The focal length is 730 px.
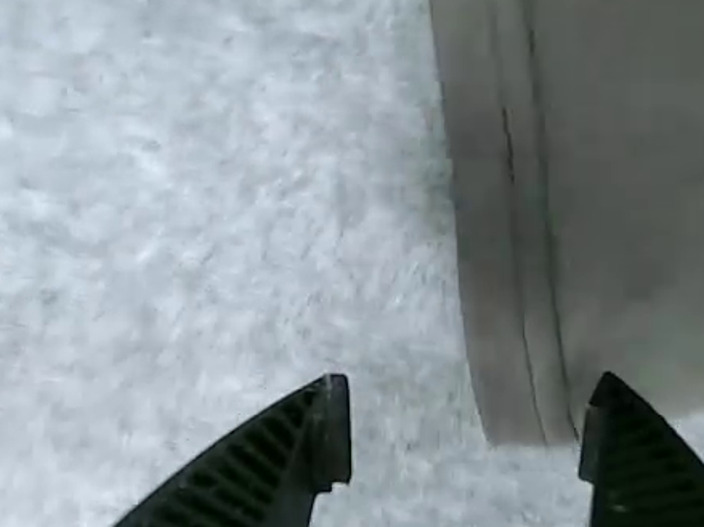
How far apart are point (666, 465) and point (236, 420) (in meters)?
0.096

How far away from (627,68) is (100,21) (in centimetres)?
9.3

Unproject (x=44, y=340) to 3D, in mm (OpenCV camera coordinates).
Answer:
(-63, 16, 152)

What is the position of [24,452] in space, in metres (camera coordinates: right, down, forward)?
(-0.073, 0.042, 0.166)

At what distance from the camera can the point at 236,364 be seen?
0.516 feet

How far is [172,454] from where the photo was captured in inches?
6.65

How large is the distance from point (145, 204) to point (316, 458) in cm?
5.8

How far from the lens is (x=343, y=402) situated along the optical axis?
12.6 cm

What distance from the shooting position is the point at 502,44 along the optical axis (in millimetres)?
131

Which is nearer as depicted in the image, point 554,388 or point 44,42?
point 44,42

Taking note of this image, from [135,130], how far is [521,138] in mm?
71

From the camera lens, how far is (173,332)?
15.2 cm

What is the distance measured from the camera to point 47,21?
124mm

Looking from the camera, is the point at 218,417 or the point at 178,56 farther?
the point at 218,417

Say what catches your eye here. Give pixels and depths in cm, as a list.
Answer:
- olive shirt [685, 143]: 14.0 cm

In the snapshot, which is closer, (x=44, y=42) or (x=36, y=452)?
(x=44, y=42)

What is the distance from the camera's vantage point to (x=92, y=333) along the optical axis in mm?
151

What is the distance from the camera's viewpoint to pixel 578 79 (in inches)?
5.29
